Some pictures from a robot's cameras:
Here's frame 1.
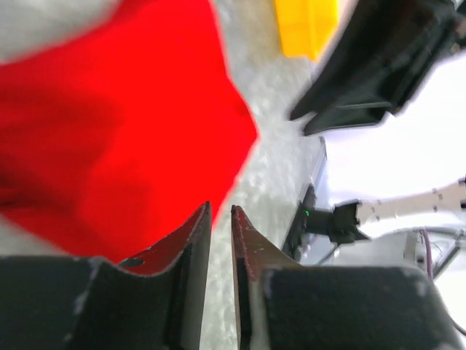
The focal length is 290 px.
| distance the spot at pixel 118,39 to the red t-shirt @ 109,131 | 2.5 in |
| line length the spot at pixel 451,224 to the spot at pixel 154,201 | 19.1 in |
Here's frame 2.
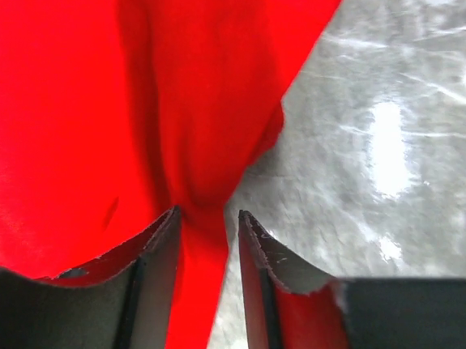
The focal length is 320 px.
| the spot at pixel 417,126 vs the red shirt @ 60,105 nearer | the spot at pixel 417,126 |
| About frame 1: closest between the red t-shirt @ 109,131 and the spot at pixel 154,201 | the red t-shirt @ 109,131 |
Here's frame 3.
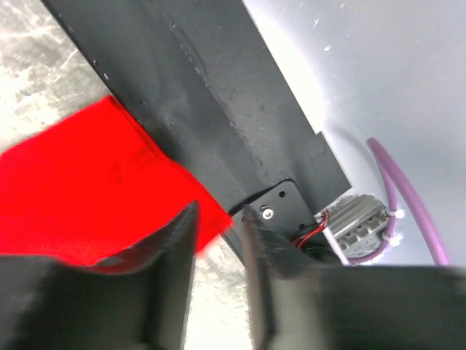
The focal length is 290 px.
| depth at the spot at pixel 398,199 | 11.5 in |
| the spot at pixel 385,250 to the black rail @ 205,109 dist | 9.7 in |
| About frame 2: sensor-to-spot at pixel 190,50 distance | 5.6 in |
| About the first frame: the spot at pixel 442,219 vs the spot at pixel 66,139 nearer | the spot at pixel 66,139 |
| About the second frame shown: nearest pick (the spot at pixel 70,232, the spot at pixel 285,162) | the spot at pixel 285,162 |
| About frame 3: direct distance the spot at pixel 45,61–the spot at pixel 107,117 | 2.2 in |
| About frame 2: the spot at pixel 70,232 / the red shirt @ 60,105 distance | 2.9 in |
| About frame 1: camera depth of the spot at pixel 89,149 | 7.0 in |
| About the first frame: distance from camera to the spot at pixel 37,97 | 6.0 in |
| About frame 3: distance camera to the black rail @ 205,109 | 9.1 in |
